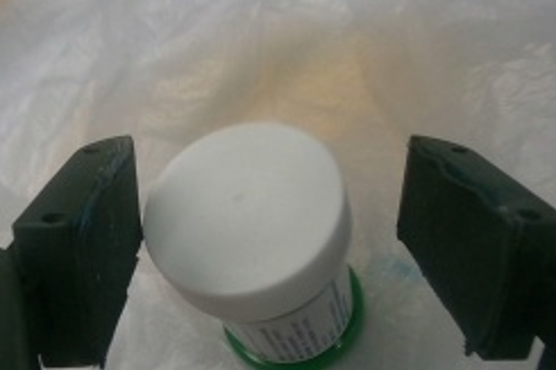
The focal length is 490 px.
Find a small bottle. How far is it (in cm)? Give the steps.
Pixel: (246, 207)
Edge pixels: (202, 309), (339, 177)
Apparent span = sqrt((339 - 202)^2 + (309 - 177)^2) = 190 px
Actual span ≈ 3.2 cm
Depth = focal length * actual span / apparent span = 490 * 3.2 / 190 = 8.3 cm
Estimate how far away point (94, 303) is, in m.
0.076
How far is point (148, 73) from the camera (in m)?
0.215
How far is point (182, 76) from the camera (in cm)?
20.8
